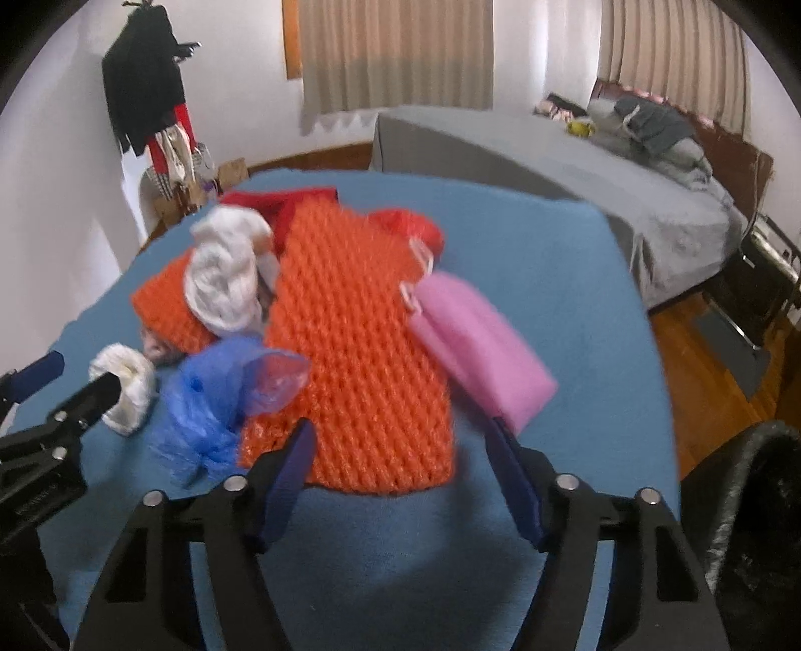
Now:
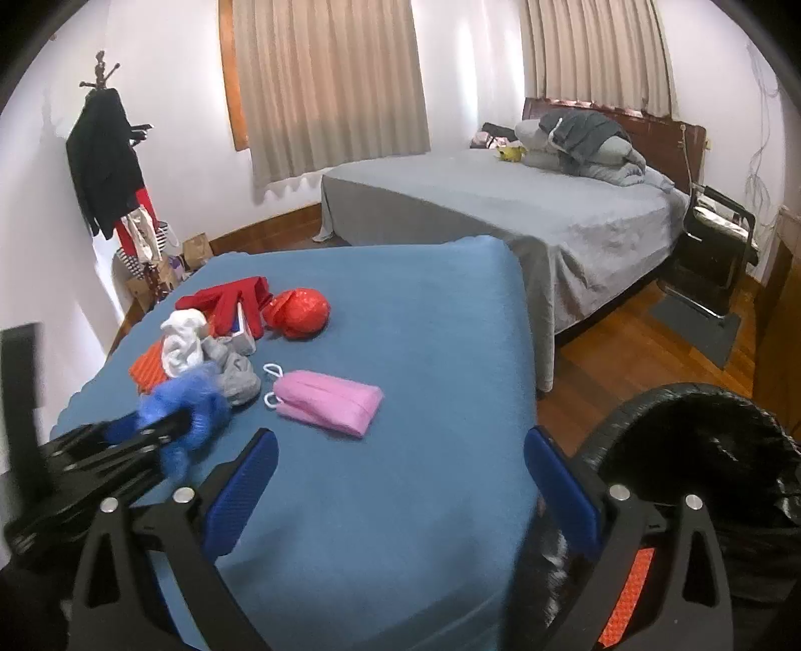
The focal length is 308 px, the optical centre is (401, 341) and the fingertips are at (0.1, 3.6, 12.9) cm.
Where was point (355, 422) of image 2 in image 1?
[516, 413]
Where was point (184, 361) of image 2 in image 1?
[224, 289]
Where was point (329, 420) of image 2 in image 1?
[487, 390]
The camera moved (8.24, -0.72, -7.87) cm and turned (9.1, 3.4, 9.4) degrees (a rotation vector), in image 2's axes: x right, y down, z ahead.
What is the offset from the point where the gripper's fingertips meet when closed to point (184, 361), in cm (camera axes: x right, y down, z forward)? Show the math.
In image 1: (224, 289)
Lens distortion: too large to triangulate
Depth by eye ≈ 21.3 cm
Right of the camera ≈ -18.4 cm
Down from the camera ≈ 1.7 cm
Offset = (right, down, depth) - fingertips = (-18.4, 1.7, 21.3) - (0.1, 3.6, 12.9) = (-18.5, -1.9, 8.4) cm
Between the fingers? no
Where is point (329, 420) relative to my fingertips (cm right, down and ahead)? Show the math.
In image 1: (487, 390)
Lens distortion: small
With the camera's turn undone = (487, 390) rotated by (-9.1, -3.4, -9.4) degrees = (481, 427)
Shift in x = 481 - 329 = 152 px
Pixels from centre = 481 - 401 = 80 px
Depth = (focal length * move right - pixels from centre * move ahead) / shift = (308 * 8.24 - 80 * (-7.87)) / 152 = (2537.92 - (-629.6)) / 152 = 3167.52 / 152 = 20.8 cm
Right of the camera ≈ -5.1 cm
Down from the camera ≈ 5.6 cm
Offset = (right, down, depth) - fingertips = (-5.1, 5.6, 20.8) - (0.1, 3.6, 12.9) = (-5.2, 2.0, 7.9) cm
Between the fingers? no
